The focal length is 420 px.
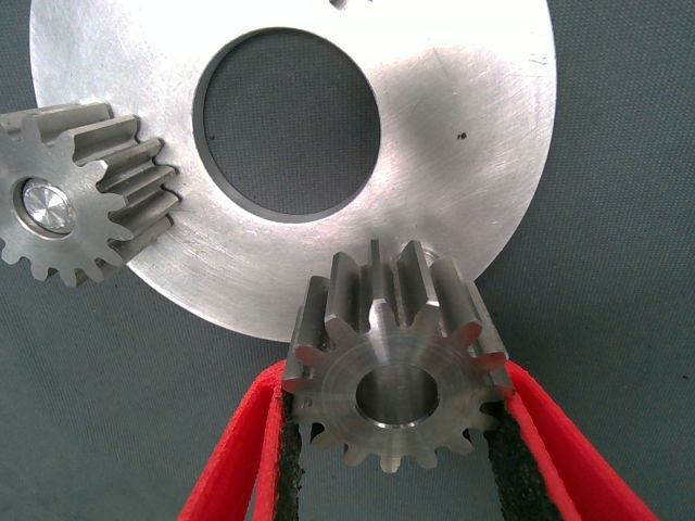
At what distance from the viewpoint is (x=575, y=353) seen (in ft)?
0.46

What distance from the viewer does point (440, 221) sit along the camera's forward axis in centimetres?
11.6

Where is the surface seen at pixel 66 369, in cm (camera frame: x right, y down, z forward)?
(-11.4, 4.1, 16.6)

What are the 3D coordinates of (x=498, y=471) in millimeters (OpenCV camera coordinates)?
(29, 39, 80)

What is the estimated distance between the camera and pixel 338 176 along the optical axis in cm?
11.9

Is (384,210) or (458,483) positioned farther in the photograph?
(458,483)

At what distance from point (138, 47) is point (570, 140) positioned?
11.3cm

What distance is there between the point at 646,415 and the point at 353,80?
15.4 cm

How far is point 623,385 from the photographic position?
146mm

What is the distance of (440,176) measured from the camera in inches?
4.36

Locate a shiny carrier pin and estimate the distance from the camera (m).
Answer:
[50, 205], 0.095 m

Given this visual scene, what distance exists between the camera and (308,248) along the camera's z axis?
0.406 feet

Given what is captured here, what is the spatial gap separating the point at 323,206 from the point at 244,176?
2.4 cm

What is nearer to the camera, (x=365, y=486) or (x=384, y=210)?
(x=384, y=210)

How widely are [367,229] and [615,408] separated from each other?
0.12 meters

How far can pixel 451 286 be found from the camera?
84 millimetres

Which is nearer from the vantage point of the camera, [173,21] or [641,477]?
[173,21]

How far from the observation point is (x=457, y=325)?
73 millimetres
